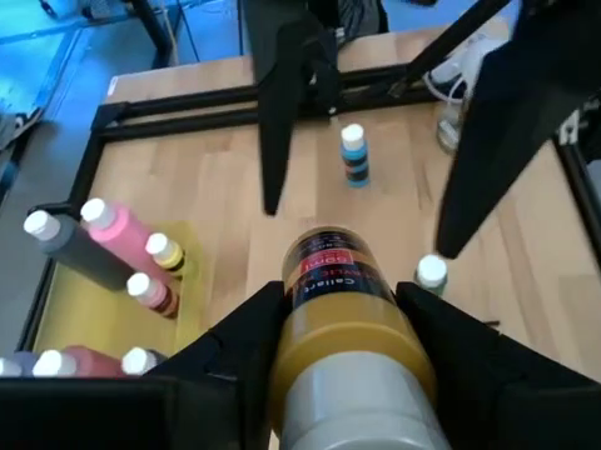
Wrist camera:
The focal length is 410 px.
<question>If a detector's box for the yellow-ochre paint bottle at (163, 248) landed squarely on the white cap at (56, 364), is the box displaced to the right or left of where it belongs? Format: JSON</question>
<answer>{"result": "left"}</answer>
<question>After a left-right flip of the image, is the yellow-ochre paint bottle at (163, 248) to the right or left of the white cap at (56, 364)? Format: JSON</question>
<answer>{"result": "left"}</answer>
